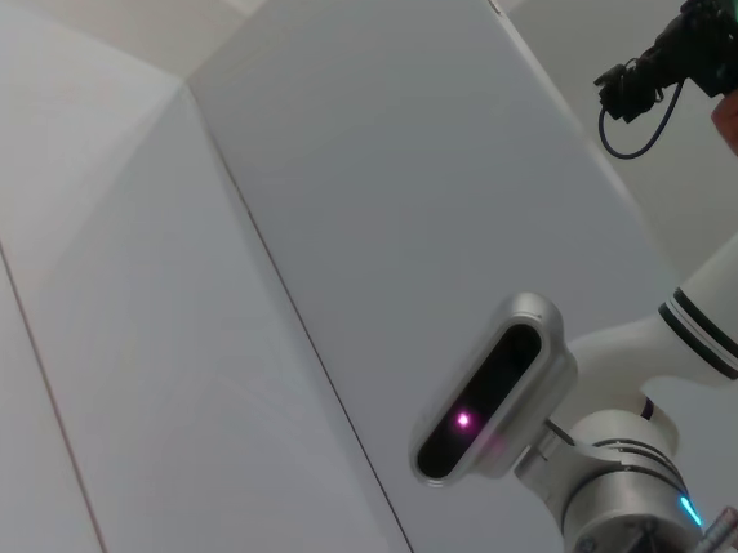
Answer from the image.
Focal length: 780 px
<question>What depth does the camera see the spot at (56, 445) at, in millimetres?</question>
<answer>551 mm</answer>
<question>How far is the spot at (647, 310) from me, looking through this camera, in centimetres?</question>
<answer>72.8 cm</answer>
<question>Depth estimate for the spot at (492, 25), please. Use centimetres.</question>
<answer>84.5 cm</answer>
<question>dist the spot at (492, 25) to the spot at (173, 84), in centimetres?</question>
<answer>42.9 cm</answer>
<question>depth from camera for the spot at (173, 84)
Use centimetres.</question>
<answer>103.0 cm</answer>
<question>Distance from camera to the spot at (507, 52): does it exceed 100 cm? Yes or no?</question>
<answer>no</answer>
